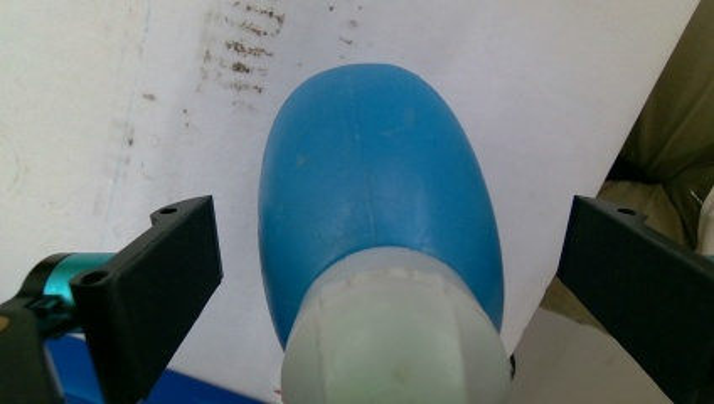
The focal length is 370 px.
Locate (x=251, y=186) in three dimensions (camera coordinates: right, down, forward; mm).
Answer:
(-68, -11, 237)

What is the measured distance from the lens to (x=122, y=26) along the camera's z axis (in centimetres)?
21.6

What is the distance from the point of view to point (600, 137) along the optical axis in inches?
8.92

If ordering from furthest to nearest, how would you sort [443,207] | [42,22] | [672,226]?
[672,226], [42,22], [443,207]

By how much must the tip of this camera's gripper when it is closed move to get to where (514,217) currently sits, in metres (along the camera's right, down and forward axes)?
(0.093, 0.003, 0.125)

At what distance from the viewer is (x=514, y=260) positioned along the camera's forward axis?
0.245 meters

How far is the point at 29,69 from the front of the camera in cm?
22.3

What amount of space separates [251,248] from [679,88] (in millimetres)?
418

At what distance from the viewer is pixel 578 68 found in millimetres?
218

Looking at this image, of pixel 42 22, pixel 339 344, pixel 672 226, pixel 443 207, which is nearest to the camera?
pixel 339 344

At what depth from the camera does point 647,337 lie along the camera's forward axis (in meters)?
0.075

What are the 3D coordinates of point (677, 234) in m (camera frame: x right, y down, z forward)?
(0.328, 0.033, 0.371)

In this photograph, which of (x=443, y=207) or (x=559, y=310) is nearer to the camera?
(x=443, y=207)

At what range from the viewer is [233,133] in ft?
0.752

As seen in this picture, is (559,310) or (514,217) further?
(559,310)

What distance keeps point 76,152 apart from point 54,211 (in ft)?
0.148

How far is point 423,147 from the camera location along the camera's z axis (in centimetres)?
7.2

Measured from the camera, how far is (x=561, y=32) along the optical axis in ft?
0.702

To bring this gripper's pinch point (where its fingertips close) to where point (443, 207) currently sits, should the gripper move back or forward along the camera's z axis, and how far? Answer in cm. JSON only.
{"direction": "back", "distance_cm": 4.4}

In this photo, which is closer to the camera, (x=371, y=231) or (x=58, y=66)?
(x=371, y=231)

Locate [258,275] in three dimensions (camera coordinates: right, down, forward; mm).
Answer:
(-68, 50, 250)

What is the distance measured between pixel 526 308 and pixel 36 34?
358 mm

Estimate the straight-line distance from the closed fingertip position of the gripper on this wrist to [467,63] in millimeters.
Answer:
150

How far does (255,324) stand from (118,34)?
0.204m

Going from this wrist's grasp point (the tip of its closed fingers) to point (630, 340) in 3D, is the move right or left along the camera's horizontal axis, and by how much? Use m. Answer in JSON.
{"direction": "right", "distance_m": 0.050}

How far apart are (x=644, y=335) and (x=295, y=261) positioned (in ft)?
0.244

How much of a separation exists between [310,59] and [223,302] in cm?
17.3
